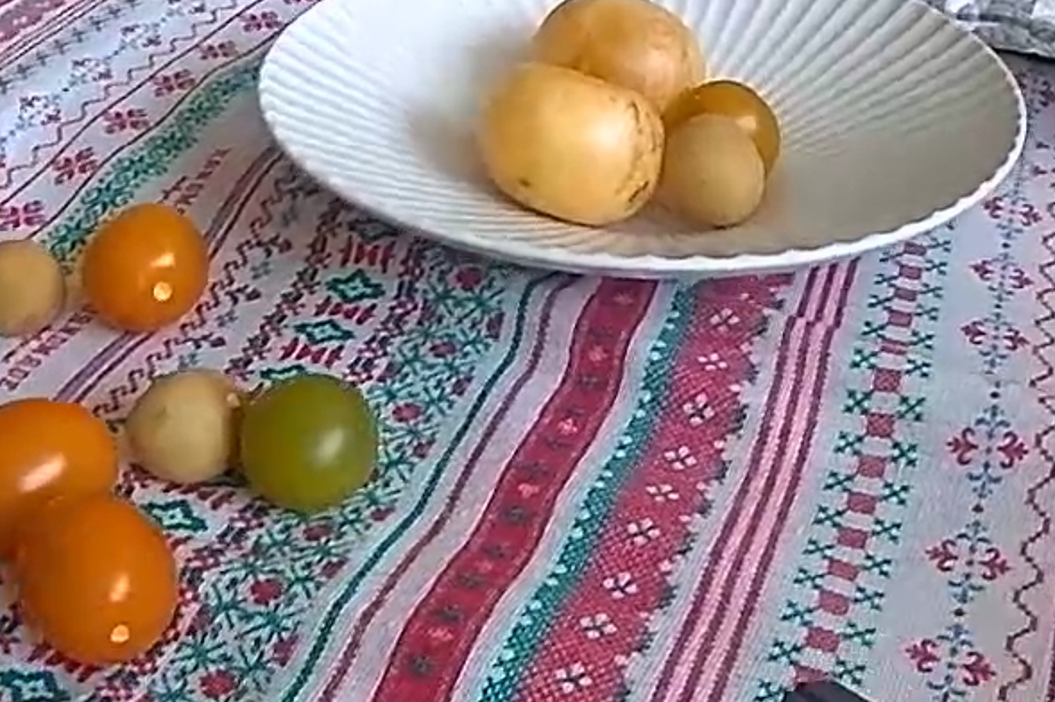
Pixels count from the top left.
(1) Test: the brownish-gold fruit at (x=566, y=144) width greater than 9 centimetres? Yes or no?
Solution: No
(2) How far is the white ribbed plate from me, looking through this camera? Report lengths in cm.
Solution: 36.1
